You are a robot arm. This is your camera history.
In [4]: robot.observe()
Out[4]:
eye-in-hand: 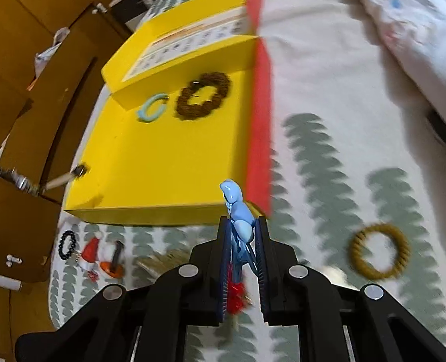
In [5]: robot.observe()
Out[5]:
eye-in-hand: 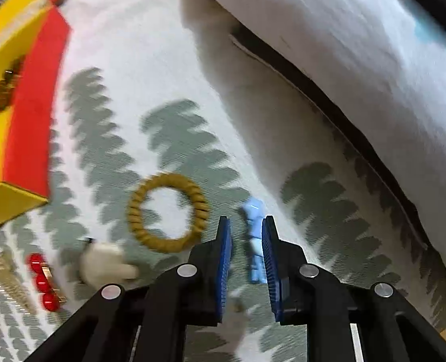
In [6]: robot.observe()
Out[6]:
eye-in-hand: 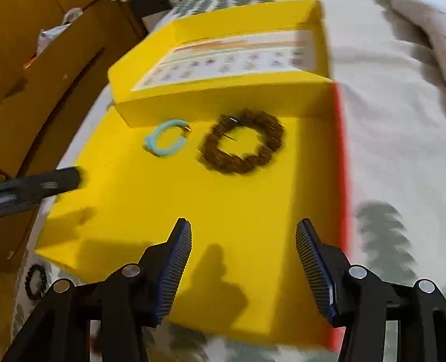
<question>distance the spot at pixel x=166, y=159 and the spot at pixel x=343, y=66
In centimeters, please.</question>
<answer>28.5 centimetres</answer>
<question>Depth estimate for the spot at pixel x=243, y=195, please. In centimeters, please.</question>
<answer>25.1 centimetres</answer>
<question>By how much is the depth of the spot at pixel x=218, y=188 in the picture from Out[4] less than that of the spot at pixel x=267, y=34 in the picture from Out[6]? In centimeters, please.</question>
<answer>9.7 centimetres</answer>
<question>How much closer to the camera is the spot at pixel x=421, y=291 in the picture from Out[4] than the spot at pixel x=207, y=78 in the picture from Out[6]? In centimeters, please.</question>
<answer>15.4 centimetres</answer>
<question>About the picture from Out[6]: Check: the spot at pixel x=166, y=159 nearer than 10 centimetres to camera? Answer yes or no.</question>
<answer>No</answer>
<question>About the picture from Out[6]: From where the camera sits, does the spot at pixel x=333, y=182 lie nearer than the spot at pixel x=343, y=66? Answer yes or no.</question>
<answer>Yes</answer>
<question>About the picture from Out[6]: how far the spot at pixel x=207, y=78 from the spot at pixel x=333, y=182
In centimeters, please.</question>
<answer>20.8 centimetres</answer>
